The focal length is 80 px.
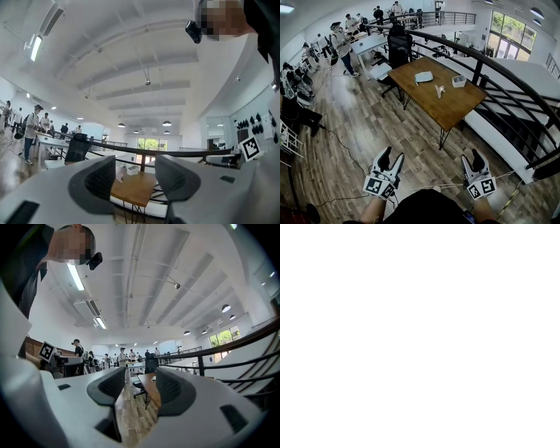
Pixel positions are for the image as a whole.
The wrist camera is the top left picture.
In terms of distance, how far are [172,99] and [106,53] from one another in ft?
12.779

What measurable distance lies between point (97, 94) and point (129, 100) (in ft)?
6.726

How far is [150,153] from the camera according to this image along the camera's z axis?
1058 mm

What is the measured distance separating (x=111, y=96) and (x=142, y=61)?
2692mm

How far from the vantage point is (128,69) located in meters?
2.748

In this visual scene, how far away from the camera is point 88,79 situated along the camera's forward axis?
317.9cm

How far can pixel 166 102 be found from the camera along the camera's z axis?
474.1cm

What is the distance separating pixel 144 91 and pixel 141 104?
1.394 meters

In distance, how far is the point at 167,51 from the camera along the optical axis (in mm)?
2073

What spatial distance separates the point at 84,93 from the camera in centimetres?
400.2

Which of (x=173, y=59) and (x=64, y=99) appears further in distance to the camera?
(x=64, y=99)

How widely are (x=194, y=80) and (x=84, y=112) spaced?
225.58 inches

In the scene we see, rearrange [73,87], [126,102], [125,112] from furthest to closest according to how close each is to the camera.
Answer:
[125,112] > [126,102] > [73,87]

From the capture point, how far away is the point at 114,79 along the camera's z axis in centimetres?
333.7

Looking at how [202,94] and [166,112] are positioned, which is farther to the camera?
[166,112]

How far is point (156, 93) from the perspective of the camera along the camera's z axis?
412.6 cm

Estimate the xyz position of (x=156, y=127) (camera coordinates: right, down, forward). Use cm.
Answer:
(121.7, 112.5, 574.2)

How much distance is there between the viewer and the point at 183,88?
3.517 m

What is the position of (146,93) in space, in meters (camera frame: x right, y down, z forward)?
(0.359, -0.988, 4.065)

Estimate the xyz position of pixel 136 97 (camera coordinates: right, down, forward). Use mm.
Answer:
(-209, -827, 4535)

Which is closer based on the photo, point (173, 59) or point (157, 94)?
point (173, 59)

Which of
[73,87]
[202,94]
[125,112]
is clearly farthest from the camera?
[125,112]

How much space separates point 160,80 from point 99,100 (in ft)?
12.385
